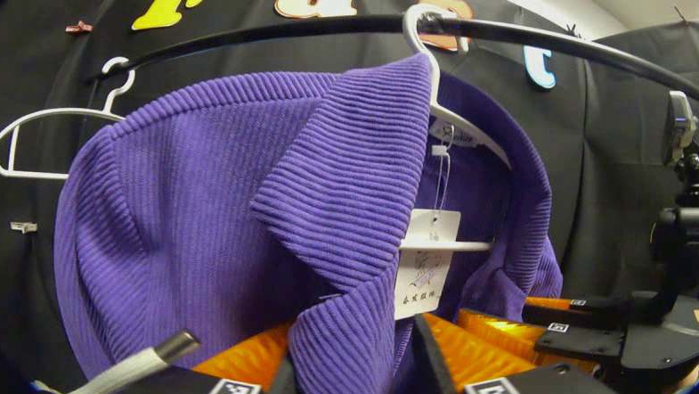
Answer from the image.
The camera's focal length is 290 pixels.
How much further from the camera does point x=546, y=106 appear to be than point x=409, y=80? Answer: About 60.6 cm.
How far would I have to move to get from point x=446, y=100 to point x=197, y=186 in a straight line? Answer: About 16.3 cm.
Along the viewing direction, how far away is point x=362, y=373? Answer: About 8.4 cm.
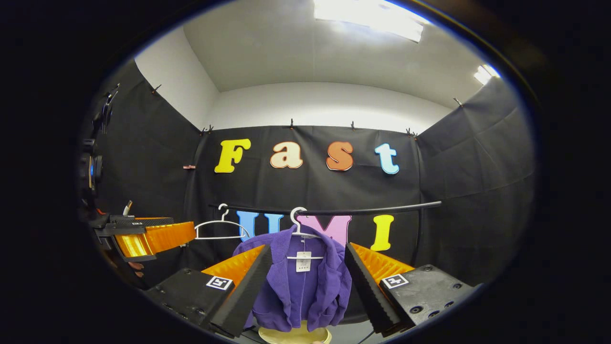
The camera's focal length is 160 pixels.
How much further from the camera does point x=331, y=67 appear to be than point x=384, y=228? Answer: About 77.0 cm.
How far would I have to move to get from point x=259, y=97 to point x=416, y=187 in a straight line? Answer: About 217.0 cm.
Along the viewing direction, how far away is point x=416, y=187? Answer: About 93.2 cm.
